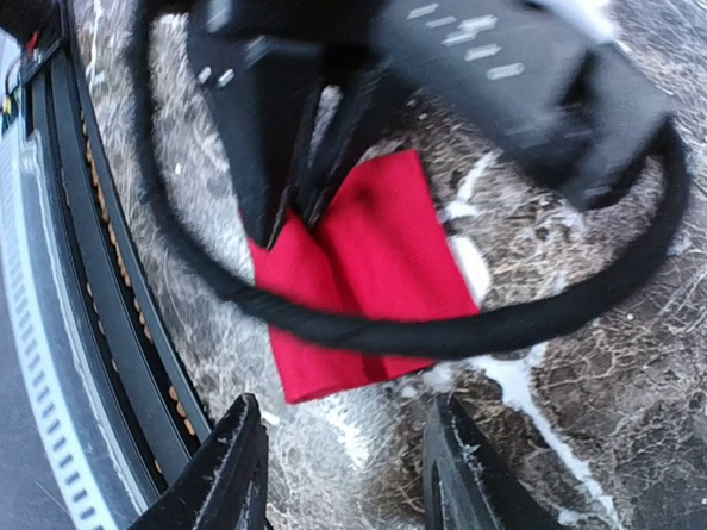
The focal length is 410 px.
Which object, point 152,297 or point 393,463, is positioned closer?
point 393,463

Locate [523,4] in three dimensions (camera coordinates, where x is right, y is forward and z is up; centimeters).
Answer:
(2.3, 4.5, 3.6)

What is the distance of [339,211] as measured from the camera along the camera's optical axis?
156 mm

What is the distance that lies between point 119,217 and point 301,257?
0.428ft

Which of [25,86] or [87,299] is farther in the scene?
[25,86]

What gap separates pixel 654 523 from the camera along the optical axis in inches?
4.05

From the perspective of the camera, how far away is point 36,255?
214mm

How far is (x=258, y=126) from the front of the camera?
10.2cm

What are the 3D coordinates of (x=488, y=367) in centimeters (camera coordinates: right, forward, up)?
(4.8, 13.6, -3.6)

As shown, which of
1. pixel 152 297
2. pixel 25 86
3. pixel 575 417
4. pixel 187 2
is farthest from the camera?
pixel 25 86

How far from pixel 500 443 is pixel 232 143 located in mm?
133

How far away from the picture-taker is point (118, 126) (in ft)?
0.727

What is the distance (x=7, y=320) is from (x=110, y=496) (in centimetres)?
15.1

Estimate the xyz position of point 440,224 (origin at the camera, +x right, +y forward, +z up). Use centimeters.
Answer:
(3.1, 14.2, 1.4)

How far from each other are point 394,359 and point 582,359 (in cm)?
6.8

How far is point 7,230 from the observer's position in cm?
23.5

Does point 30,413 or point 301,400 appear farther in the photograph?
point 30,413

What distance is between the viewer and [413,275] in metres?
0.140

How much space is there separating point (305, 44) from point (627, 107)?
0.075 m

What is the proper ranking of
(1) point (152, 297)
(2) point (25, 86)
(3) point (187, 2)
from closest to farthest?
(3) point (187, 2) → (1) point (152, 297) → (2) point (25, 86)

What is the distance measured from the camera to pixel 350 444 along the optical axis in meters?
0.142

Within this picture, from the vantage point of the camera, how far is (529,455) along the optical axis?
12.4 cm
